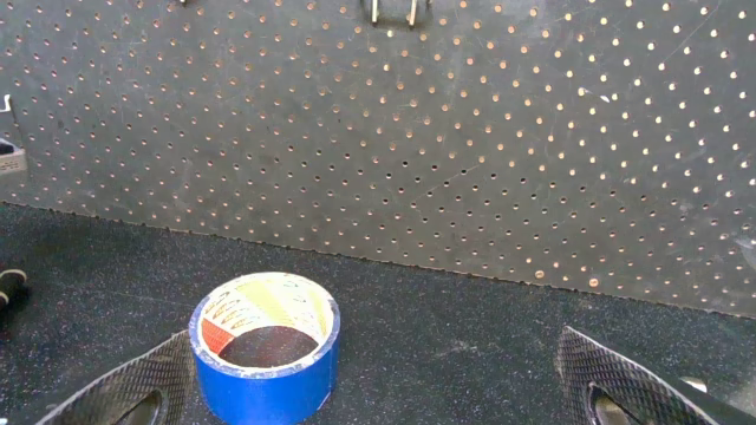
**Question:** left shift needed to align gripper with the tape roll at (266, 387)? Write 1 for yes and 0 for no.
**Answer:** 1

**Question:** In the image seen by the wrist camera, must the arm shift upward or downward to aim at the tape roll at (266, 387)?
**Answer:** down

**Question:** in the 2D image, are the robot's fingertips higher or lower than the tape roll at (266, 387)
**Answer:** higher

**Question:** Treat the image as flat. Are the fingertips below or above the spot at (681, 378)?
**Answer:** above

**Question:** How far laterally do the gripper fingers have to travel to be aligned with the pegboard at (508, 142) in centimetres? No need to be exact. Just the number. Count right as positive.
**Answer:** 10

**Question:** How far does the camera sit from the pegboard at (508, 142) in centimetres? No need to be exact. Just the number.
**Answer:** 32

